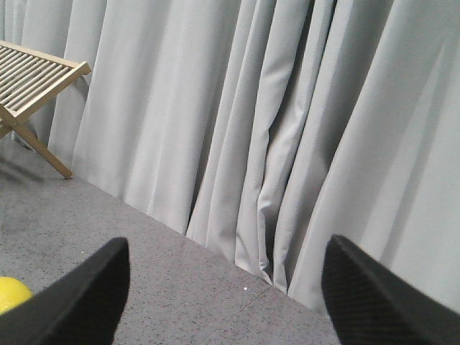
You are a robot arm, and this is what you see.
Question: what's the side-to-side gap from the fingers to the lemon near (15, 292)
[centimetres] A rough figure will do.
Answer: left: 20

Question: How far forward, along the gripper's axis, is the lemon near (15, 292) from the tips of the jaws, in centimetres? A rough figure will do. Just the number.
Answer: 17

